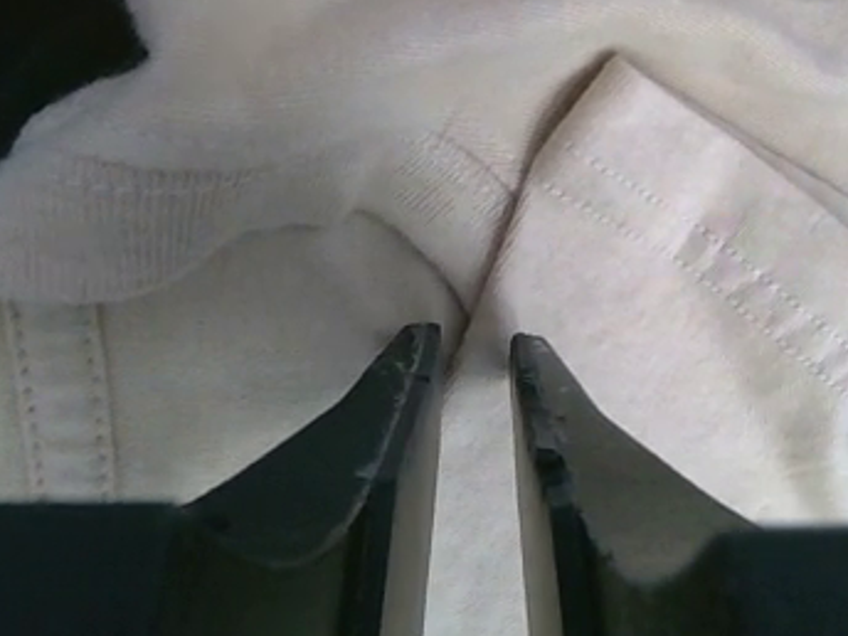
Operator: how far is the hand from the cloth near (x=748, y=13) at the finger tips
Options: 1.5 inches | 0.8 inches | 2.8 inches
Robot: 2.8 inches
